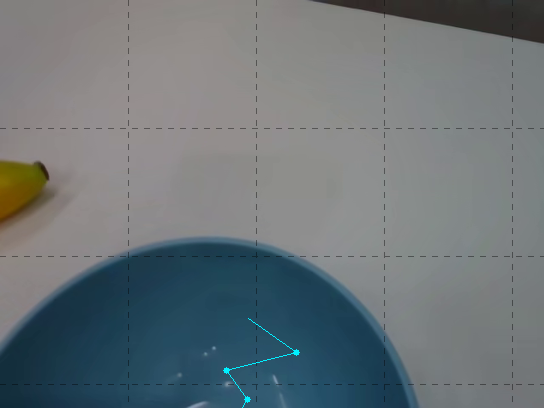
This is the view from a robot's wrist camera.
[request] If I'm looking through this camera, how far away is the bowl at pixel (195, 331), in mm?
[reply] 235 mm
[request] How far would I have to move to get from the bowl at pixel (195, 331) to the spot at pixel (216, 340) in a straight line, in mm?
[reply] 11 mm
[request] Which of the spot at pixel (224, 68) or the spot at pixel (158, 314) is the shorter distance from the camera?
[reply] The spot at pixel (158, 314)
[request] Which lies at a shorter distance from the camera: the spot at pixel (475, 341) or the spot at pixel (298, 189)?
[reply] The spot at pixel (475, 341)
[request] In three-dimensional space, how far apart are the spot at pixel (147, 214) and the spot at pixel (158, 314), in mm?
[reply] 95 mm
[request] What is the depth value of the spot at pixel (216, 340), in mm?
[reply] 237 mm
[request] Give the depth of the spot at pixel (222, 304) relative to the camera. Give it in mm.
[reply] 230 mm
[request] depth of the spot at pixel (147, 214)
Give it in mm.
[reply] 307 mm
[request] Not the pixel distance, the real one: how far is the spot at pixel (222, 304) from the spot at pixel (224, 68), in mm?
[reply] 225 mm
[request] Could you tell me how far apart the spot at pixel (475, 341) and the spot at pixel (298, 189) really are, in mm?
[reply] 128 mm
